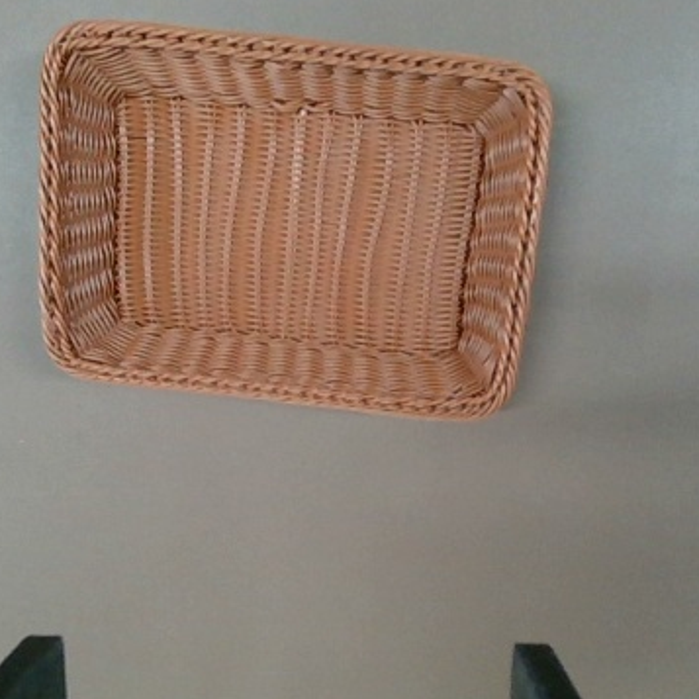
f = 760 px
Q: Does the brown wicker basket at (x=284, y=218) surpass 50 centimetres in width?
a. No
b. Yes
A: a
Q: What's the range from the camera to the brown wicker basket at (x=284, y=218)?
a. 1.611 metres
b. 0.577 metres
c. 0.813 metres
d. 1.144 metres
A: b
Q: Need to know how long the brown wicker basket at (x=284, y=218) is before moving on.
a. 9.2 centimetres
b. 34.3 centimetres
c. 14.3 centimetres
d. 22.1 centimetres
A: b
